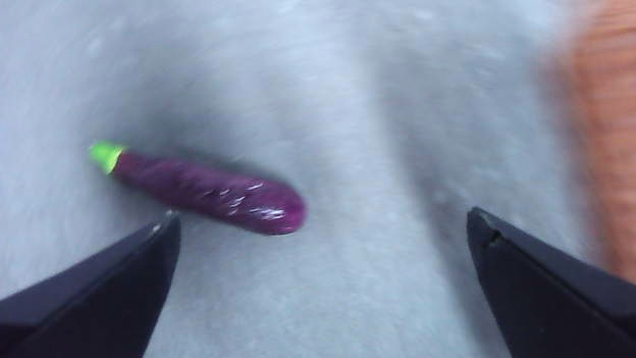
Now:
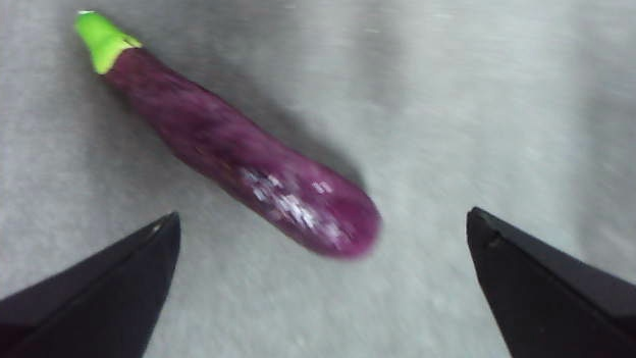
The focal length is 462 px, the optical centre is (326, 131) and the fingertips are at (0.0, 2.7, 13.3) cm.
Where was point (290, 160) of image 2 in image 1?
[233, 178]
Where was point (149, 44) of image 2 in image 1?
[134, 149]
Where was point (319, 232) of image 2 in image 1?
[262, 213]
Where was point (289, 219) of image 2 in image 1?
[240, 212]
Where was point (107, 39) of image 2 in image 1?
[108, 153]
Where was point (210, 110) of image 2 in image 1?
[177, 166]
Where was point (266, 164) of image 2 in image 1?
[217, 185]
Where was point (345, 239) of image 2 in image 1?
[280, 214]
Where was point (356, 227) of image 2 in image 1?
[285, 205]
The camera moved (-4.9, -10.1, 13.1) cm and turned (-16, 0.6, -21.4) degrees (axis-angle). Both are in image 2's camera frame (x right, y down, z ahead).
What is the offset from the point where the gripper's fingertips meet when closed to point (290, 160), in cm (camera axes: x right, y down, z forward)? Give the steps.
Match in image 1: (233, 178)
Lens distortion: small
Without the rotation = (233, 178) rotated by (16, -0.6, 21.4) degrees = (239, 12)
Shift in y = 12 - 160 = -148 px
Pixels from centre = 12 - 131 = -119 px
Depth = (focal length · move down - pixels from centre · move ahead) / shift = (462 · (-10.1) - (-119) · 13.1) / (-148) = (-4666.2 - (-1558.9)) / (-148) = -3107.3 / (-148) = 21.0 cm
Right of the camera = (x - centre x) · depth / focal length = (290 - 326) · 21.0 / 462 = -1.6 cm
Down from the camera = (y - centre y) · depth / focal length = (160 - 131) · 21.0 / 462 = 1.3 cm
Offset = (right, down, depth) - fingertips = (-1.6, 1.3, 21.0) - (0.0, 2.7, 13.3) = (-1.6, -1.4, 7.7) cm
Would closing now pinch that exact spot? no
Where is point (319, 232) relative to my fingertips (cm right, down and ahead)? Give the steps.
Match in image 1: (262, 213)
Lens distortion: small
Without the rotation = (262, 213) rotated by (16, -0.6, 21.4) degrees = (256, 56)
Shift in y = 56 - 232 = -176 px
Pixels from centre = 56 - 131 = -75 px
Depth = (focal length · move down - pixels from centre · move ahead) / shift = (462 · (-10.1) - (-75) · 13.1) / (-176) = (-4666.2 - (-982.5)) / (-176) = -3683.7 / (-176) = 20.9 cm
Right of the camera = (x - centre x) · depth / focal length = (319 - 326) · 20.9 / 462 = -0.3 cm
Down from the camera = (y - centre y) · depth / focal length = (232 - 131) · 20.9 / 462 = 4.6 cm
Offset = (right, down, depth) - fingertips = (-0.3, 4.6, 20.9) - (0.0, 2.7, 13.3) = (-0.3, 1.9, 7.6) cm
Would closing now pinch that exact spot? no
